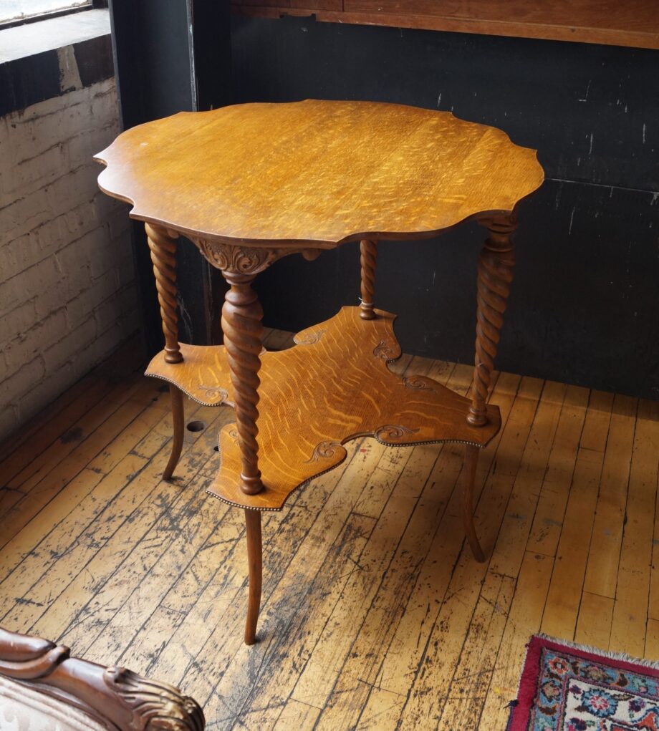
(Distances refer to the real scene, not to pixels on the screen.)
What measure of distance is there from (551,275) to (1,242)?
1656 millimetres

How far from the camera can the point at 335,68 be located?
8.62 feet

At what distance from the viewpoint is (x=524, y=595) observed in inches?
79.9

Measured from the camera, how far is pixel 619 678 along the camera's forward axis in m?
1.81

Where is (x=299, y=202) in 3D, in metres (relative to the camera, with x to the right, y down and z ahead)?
(-0.06, -0.32, 1.66)

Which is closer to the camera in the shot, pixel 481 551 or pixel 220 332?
pixel 481 551

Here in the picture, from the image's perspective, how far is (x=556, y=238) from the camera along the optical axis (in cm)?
262

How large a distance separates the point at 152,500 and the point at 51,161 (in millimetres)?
1039

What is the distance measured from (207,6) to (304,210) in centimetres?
115

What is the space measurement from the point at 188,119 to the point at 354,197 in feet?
2.27

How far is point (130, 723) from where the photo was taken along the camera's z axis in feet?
2.52

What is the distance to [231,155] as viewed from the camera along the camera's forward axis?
1897mm

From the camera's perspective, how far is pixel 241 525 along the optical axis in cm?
224

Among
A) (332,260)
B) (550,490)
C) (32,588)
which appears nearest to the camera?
(32,588)

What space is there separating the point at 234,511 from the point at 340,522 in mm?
292

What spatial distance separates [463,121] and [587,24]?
18.4 inches

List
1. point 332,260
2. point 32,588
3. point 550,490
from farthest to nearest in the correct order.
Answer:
point 332,260, point 550,490, point 32,588

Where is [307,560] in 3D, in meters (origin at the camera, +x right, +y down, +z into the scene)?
(-0.06, 0.49, 2.12)

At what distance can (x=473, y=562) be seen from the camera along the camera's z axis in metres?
2.13

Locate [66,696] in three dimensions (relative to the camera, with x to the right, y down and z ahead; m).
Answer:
(-0.26, 0.32, 0.82)

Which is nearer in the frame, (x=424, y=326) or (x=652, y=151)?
(x=652, y=151)

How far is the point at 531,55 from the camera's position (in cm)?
241

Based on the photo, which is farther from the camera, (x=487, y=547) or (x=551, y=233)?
(x=551, y=233)
